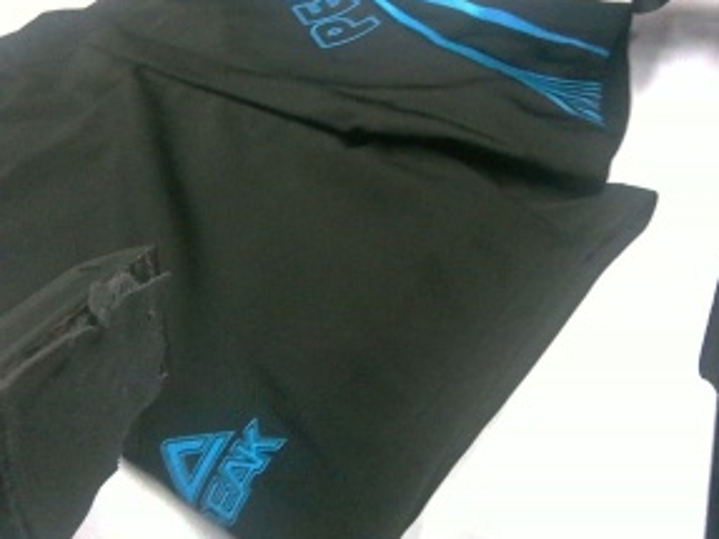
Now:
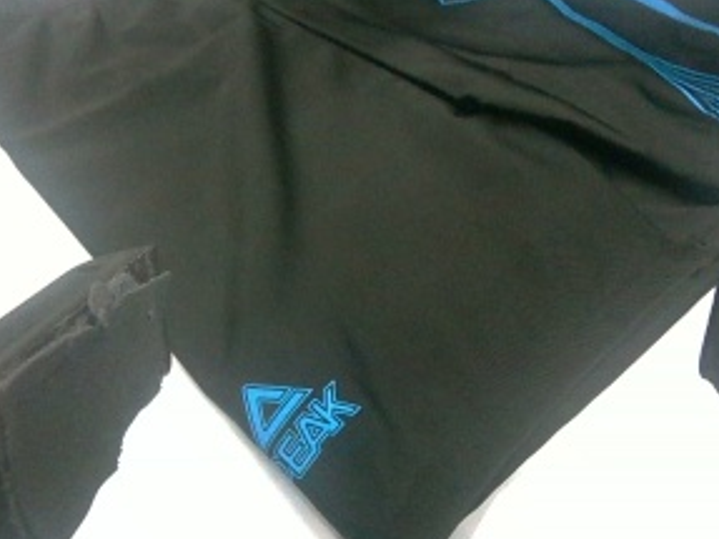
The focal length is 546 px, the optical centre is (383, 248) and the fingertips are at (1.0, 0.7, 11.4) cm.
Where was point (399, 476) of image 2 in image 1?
[334, 501]
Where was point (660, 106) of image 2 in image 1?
[534, 114]
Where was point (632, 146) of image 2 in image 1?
[513, 152]
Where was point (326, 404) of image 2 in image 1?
[250, 444]
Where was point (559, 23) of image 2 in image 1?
[433, 51]
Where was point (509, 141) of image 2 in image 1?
[401, 164]
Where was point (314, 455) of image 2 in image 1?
[243, 497]
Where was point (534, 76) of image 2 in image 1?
[416, 101]
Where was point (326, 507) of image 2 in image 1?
out of view
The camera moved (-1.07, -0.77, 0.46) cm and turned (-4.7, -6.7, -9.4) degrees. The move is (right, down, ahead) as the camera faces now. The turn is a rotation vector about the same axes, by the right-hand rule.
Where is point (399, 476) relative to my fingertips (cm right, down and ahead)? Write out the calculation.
Match in image 1: (334, 501)
Lens distortion: small
With the camera's turn undone = (334, 501) rotated by (4.7, 6.7, 9.4) degrees = (363, 441)
Parallax in x = 363 - 399 = -36 px
Pixels from centre = 363 - 383 = -20 px
Depth = (focal length * move right - pixels from centre * move ahead) / parallax = (546 * (-1.07) - (-20) * 0.46) / (-36) = (-584.22 - (-9.2)) / (-36) = -575.02 / (-36) = 16.0 cm
Right of the camera = (x - centre x) * depth / focal length = (399 - 383) * 16.0 / 546 = 0.5 cm
Down from the camera = (y - centre y) * depth / focal length = (476 - 248) * 16.0 / 546 = 6.7 cm
From the fingertips = (right, down, depth) - fingertips = (0.5, 6.7, 16.0) - (1.0, 0.7, 11.4) = (-0.5, 6.0, 4.6) cm
Between the fingers? no
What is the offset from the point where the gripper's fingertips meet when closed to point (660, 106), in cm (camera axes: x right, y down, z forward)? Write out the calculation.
Match in image 1: (534, 114)
Lens distortion: small, but the point shifts too little to triangulate reliably
Depth ≈ 23.9 cm
Right of the camera = (x - centre x) * depth / focal length = (660 - 383) * 23.9 / 546 = 12.1 cm
Down from the camera = (y - centre y) * depth / focal length = (106 - 248) * 23.9 / 546 = -6.2 cm
From the fingertips = (right, down, depth) - fingertips = (12.1, -6.2, 23.9) - (1.0, 0.7, 11.4) = (11.1, -6.9, 12.5) cm
Between the fingers? no
